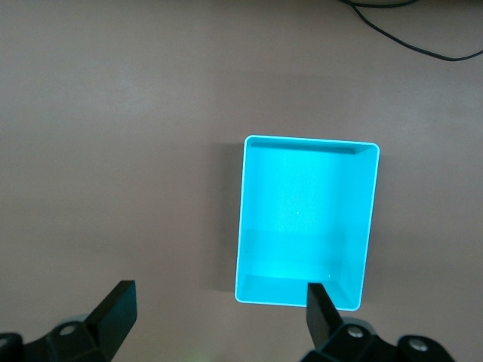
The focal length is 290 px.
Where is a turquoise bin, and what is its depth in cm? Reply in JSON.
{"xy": [307, 188], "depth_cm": 62.7}
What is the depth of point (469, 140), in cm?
60.2
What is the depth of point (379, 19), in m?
0.582
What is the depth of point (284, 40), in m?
0.594
